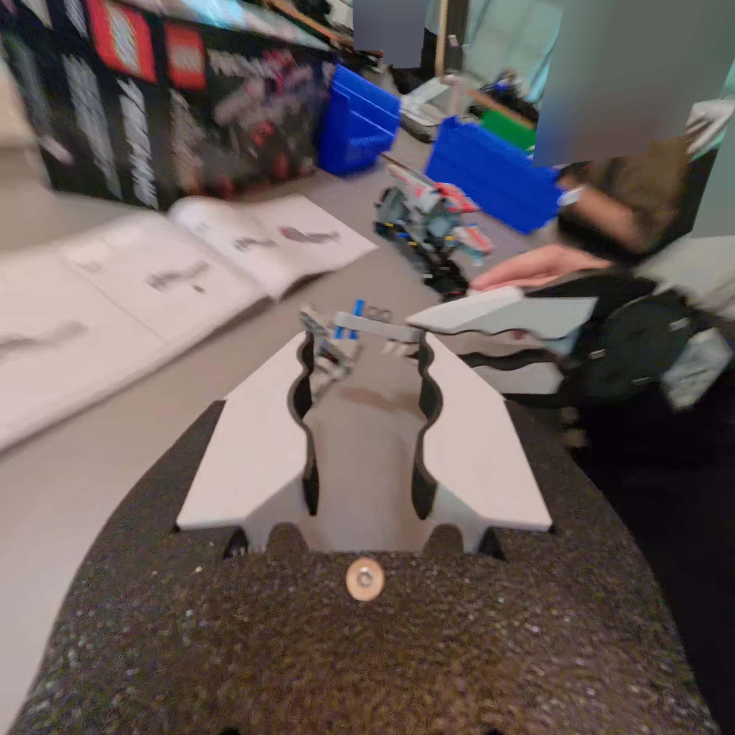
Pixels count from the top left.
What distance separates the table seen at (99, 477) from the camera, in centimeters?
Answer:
15.0 centimeters, roughly.
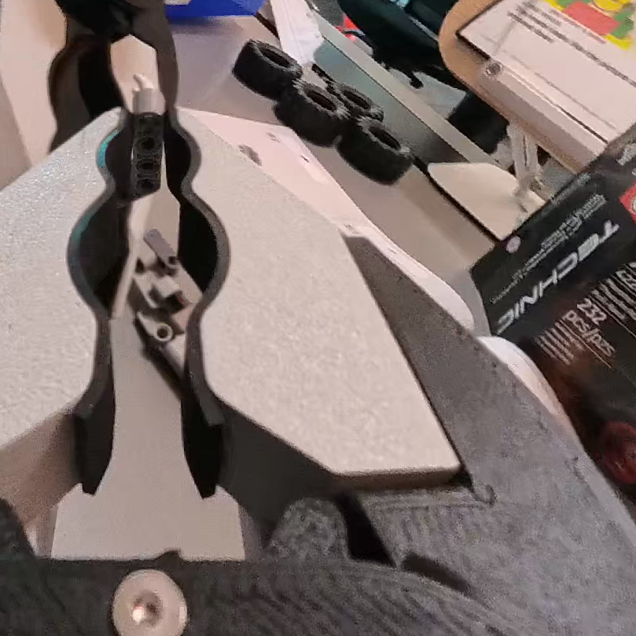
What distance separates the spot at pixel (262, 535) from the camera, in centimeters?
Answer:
9.2 centimeters, roughly.
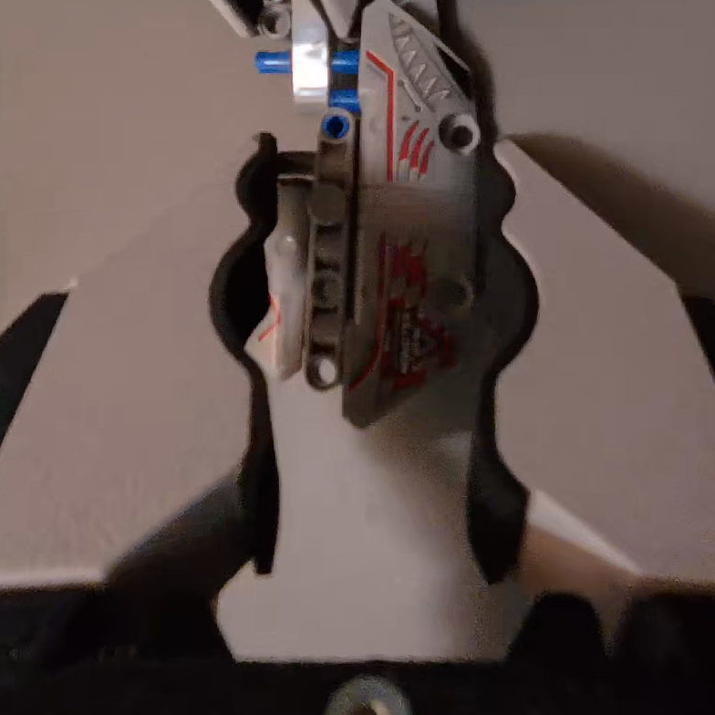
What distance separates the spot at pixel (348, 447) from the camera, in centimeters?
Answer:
16.9 centimeters, roughly.
